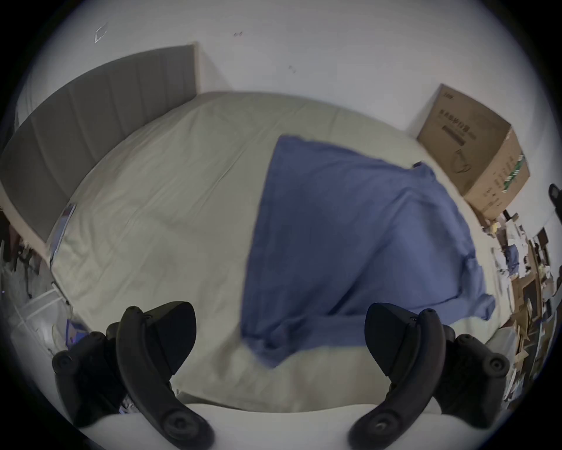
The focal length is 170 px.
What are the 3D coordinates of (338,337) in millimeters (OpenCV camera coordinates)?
(67, 130, 158)

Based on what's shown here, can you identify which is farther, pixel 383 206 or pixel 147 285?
pixel 383 206

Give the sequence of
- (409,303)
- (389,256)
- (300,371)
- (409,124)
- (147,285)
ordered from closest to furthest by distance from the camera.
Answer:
(300,371) < (147,285) < (409,303) < (389,256) < (409,124)

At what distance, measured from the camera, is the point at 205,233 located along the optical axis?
0.218 m

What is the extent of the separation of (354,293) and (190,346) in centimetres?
19.6

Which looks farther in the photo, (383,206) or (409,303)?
(383,206)

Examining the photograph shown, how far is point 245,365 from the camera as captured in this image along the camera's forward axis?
13.2 cm

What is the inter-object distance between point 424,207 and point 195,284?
51.0 centimetres

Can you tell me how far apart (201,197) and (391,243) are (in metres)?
0.332

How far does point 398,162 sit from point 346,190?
0.335 meters

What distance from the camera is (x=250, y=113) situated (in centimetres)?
49.9

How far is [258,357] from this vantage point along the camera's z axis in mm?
140

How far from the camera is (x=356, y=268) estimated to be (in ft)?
0.706

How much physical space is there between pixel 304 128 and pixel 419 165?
0.442 m

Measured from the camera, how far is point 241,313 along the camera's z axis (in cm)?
16.6

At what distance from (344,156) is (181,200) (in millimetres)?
385

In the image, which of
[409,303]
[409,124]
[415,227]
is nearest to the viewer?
[409,303]

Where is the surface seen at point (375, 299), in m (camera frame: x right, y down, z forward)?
(0.127, 0.100, 0.188)

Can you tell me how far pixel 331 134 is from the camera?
459mm

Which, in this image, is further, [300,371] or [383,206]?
[383,206]

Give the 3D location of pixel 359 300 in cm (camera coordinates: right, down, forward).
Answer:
(10.1, 9.7, 18.8)

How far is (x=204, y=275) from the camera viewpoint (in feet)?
0.602

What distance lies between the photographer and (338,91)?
727 millimetres
